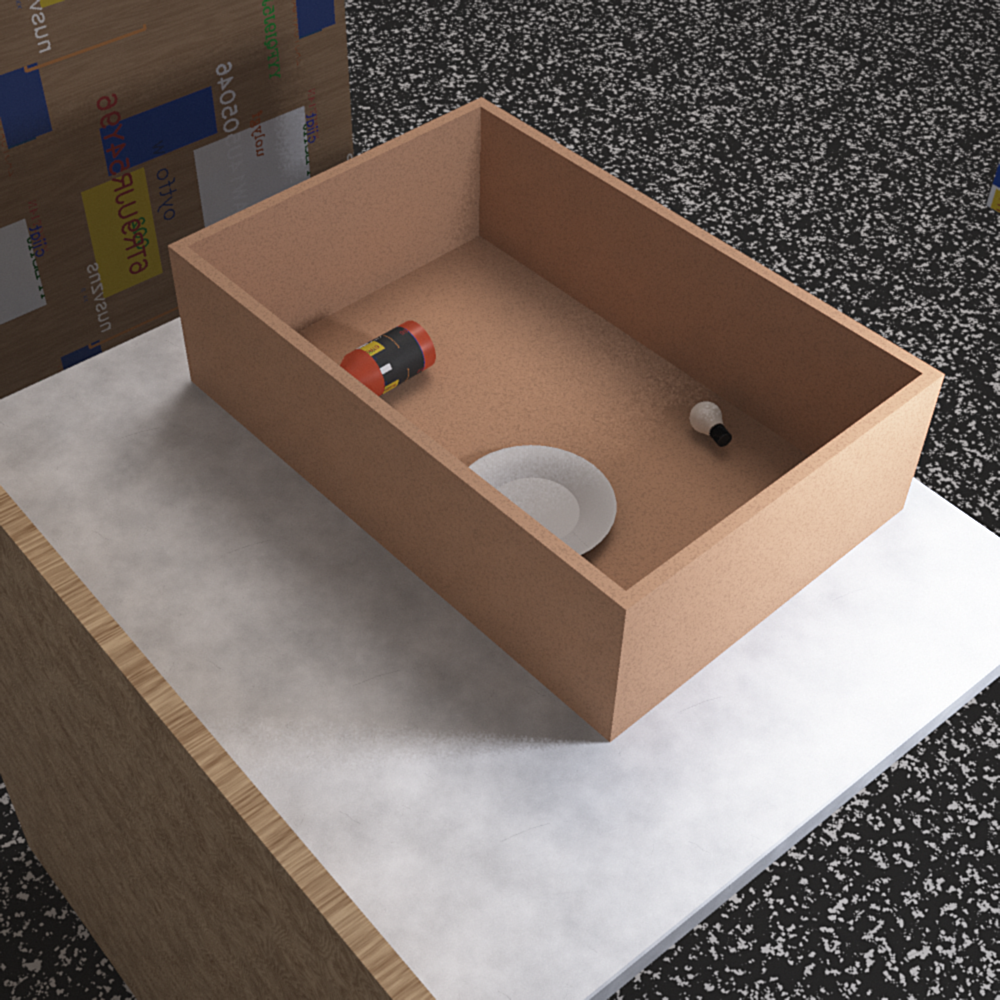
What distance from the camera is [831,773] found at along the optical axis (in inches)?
48.21

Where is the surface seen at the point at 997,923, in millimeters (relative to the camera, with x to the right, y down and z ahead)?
(641, 545, 1939)

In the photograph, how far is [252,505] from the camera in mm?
1422

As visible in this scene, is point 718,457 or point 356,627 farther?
point 718,457

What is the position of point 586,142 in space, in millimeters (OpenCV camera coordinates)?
(183, -756, 3184)

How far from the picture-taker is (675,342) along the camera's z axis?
60.94 inches

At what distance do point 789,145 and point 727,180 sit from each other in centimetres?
19.8

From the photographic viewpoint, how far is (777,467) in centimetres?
146.6

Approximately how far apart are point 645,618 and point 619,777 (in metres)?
0.150

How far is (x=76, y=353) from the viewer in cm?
193.3

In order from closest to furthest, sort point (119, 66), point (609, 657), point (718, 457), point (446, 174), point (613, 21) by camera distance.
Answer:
point (609, 657) < point (718, 457) < point (446, 174) < point (119, 66) < point (613, 21)

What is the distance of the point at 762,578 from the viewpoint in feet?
4.191

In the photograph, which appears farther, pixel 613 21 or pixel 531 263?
pixel 613 21

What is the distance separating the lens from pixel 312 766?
4.003 ft

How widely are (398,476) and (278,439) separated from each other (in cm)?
20.2

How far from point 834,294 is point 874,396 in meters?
1.526

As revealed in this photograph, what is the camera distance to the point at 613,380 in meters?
1.550
